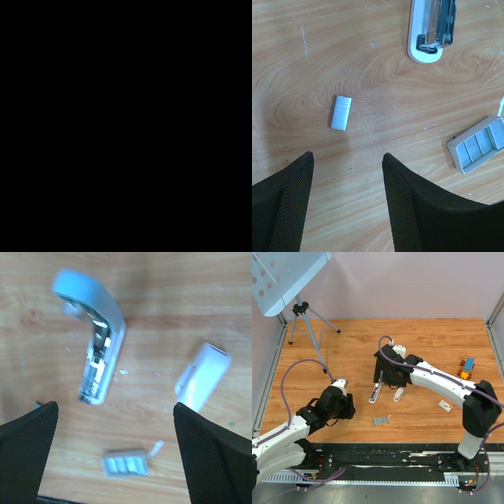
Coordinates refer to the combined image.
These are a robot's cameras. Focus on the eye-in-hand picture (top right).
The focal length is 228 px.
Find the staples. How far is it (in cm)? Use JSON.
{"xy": [340, 112], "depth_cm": 17.8}
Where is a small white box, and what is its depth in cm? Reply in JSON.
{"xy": [479, 144], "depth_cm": 21.3}
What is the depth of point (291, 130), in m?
0.176
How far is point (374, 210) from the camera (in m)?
0.202
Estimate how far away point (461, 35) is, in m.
0.202
